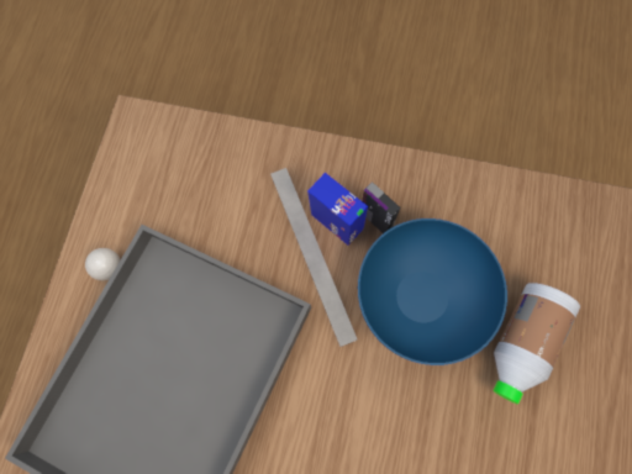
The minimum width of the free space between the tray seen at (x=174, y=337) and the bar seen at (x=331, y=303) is 1.5 cm.
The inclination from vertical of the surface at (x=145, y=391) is 90 degrees.
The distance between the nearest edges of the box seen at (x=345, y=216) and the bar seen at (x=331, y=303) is 0.8 cm.
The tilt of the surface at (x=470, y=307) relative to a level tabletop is 37 degrees.
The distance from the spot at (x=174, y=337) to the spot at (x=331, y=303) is 20.6 cm.
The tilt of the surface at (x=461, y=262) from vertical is 49 degrees.
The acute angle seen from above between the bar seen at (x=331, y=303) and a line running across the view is 68 degrees.
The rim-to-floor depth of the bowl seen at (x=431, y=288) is 6.4 cm.
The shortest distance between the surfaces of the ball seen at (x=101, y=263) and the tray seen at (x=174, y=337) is 0.5 cm.
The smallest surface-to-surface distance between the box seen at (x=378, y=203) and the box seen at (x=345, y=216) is 1.3 cm.
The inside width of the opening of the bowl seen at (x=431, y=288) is 16.7 cm.
